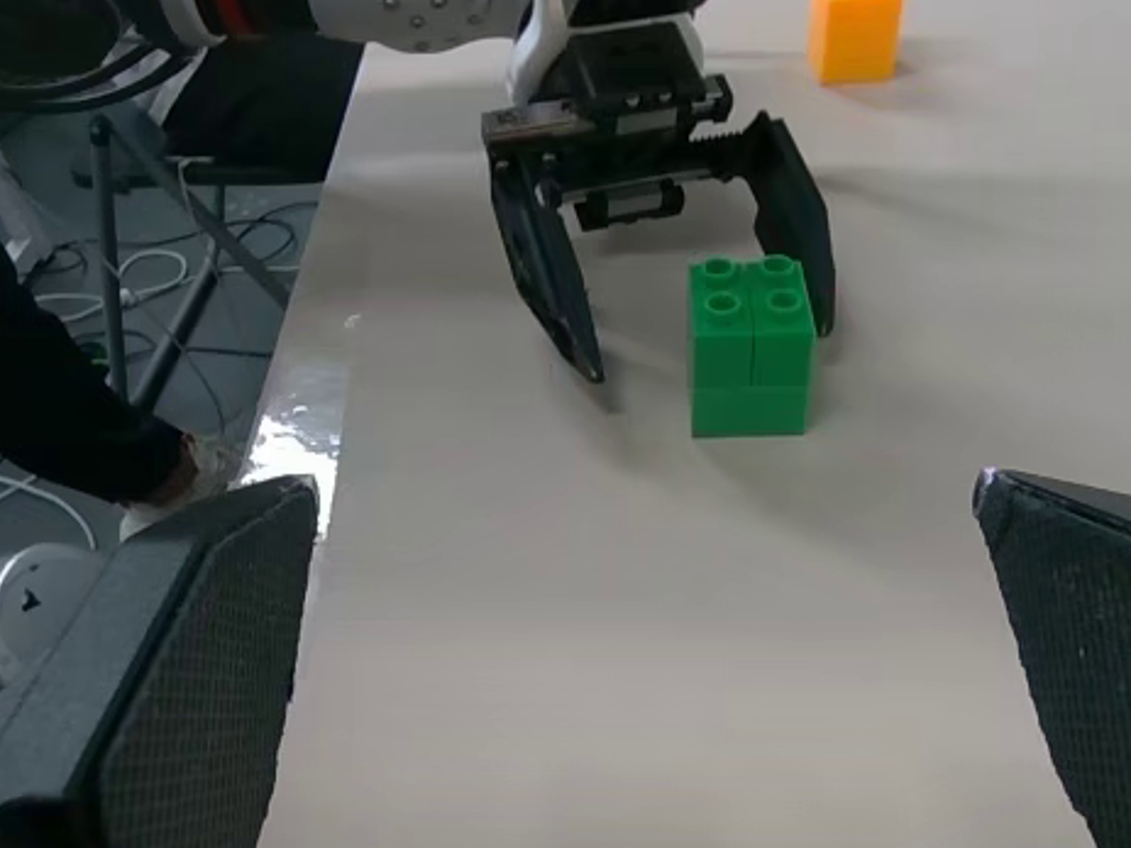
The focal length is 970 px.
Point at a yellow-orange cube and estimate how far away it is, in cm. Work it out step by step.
Pixel: (853, 25)
Opposite edges: (812, 19), (900, 19)
Span in the image = 900 - 812 = 88 px
Actual span ~ 3.5 cm
Distance = focal length * actual span / span in the image = 970 * 3.5 / 88 = 38.6 cm
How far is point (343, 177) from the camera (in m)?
0.379
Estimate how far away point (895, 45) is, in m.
0.395
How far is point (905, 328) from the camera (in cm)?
29.1
